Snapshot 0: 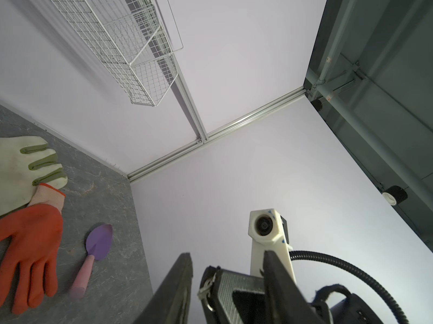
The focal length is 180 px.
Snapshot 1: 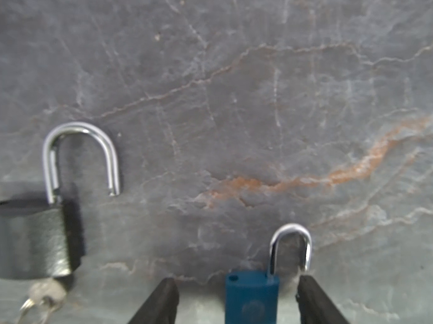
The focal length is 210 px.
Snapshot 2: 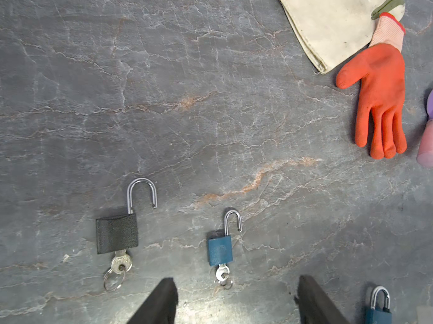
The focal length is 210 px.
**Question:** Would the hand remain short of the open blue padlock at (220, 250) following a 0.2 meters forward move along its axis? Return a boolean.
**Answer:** False

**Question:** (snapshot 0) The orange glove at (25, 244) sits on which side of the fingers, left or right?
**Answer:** left

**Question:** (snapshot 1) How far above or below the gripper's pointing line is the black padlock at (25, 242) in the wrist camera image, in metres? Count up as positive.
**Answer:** 0.026

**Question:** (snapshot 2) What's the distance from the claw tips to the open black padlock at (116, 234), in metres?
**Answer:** 0.134

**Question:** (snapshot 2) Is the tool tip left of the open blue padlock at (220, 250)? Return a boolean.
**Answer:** False

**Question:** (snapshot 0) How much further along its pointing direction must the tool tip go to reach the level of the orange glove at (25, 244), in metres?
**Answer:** 0.163

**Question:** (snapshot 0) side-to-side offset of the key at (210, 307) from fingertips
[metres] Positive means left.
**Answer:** 0.007

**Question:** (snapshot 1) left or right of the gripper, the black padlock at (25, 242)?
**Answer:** left

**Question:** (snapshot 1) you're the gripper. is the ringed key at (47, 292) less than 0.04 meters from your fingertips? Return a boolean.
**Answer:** False

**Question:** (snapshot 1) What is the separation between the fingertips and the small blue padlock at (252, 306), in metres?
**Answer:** 0.011

